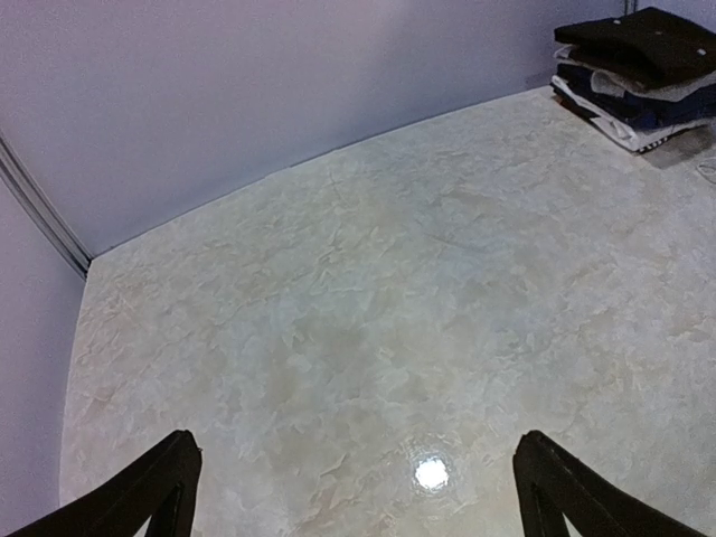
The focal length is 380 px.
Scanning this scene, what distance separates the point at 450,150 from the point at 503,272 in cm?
23.4

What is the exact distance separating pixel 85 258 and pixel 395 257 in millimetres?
542

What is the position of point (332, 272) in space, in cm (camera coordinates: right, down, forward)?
(-2.4, 1.1, 40.5)

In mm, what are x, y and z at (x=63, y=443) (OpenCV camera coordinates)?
(-334, 207, 313)

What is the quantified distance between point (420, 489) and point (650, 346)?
23.4cm

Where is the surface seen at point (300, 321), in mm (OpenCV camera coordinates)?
(-54, 58, 370)

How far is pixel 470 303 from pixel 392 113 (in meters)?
0.382

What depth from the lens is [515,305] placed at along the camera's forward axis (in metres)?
0.328

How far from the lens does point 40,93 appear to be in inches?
14.74

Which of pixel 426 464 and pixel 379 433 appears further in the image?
pixel 379 433

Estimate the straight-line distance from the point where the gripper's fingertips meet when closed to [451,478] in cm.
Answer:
19.5

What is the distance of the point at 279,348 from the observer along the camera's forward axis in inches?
13.92

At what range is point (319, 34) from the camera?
18.60 inches

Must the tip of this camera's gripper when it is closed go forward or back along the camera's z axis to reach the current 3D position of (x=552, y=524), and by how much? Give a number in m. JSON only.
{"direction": "back", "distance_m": 0.019}

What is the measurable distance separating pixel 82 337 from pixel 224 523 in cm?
33.9

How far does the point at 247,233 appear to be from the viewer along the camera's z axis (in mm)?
485

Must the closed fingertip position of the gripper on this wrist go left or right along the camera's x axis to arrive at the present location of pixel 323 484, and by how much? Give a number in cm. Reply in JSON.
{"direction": "left", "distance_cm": 2.4}

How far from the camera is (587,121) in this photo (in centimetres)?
51.2

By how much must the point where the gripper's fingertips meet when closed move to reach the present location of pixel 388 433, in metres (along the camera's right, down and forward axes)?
(0.026, 0.081, 0.184)

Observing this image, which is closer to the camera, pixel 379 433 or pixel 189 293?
pixel 379 433

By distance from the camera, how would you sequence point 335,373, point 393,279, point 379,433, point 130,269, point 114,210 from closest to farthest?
1. point 379,433
2. point 335,373
3. point 393,279
4. point 130,269
5. point 114,210

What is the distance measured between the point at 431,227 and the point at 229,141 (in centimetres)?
33.2

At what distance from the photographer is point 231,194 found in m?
0.565

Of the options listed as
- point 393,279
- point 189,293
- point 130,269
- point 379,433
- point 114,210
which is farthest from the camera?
point 114,210

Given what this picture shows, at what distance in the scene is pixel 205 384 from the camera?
1.117 ft

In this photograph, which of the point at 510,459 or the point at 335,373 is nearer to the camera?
the point at 510,459

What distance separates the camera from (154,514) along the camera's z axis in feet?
0.243
